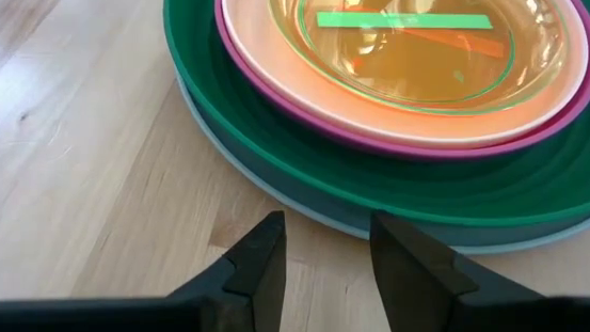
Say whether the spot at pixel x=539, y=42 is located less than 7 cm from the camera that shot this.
no
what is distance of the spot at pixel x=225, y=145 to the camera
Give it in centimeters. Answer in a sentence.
The distance from the camera to the spot at pixel x=225, y=145 is 14.8 cm.
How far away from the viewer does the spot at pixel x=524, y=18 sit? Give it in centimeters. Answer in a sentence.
Along the camera's viewing axis, the spot at pixel x=524, y=18 is 18.6 cm out.
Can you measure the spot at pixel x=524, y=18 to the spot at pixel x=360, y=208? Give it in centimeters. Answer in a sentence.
In the real scene, the spot at pixel x=524, y=18 and the spot at pixel x=360, y=208 are separated by 15.2 cm, point to point.
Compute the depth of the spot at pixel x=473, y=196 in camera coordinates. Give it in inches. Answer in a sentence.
Measured from the camera, the spot at pixel x=473, y=196 is 5.7 in away.
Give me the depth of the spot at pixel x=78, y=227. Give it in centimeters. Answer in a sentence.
The spot at pixel x=78, y=227 lies at roughly 14.6 cm from the camera.
